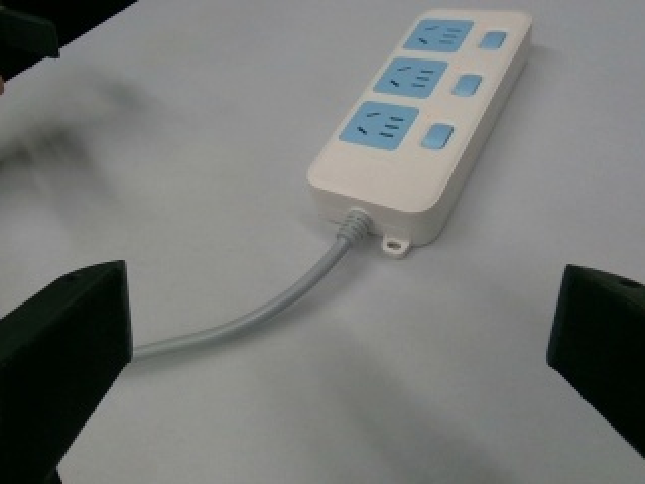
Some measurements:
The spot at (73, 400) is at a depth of 2.8 inches.
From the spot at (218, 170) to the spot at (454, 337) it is 7.4 inches.
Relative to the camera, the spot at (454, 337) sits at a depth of 7.6 inches.
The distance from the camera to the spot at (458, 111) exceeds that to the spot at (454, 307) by 1.2 inches.
